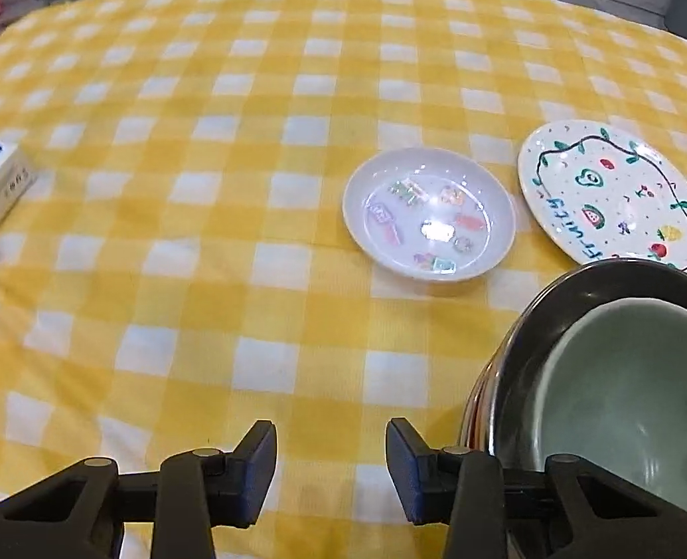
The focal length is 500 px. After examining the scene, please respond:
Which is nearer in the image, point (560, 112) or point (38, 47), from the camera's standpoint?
point (560, 112)

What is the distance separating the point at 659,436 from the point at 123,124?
1.241 feet

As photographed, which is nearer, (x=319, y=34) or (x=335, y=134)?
(x=335, y=134)

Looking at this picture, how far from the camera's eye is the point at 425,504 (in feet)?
0.330

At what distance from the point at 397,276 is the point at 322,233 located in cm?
4.9

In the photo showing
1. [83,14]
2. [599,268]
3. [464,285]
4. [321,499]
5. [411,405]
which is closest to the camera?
[599,268]

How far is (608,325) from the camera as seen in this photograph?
0.145 metres

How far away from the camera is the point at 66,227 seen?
28.0 centimetres

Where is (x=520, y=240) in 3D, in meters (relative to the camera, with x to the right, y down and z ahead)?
(0.103, -0.024, 0.277)

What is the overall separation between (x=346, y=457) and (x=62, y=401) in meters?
0.148

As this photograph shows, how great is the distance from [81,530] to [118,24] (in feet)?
1.677

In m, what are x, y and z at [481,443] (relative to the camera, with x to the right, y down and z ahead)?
(0.037, 0.044, 0.125)

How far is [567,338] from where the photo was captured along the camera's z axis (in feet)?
0.451

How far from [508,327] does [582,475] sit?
16.5cm

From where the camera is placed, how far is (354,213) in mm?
275

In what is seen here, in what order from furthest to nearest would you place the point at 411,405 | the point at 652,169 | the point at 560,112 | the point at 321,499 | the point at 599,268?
the point at 560,112
the point at 652,169
the point at 411,405
the point at 321,499
the point at 599,268

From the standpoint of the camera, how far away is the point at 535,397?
0.425 feet

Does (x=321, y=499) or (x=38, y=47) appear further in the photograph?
(x=38, y=47)

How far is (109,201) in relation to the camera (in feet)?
0.953

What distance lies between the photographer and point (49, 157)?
31.7cm

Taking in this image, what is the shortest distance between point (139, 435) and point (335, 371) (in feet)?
0.328

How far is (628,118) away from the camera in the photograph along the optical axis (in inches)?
13.89

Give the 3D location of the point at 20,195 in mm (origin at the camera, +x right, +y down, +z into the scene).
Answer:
(-229, -64, 297)
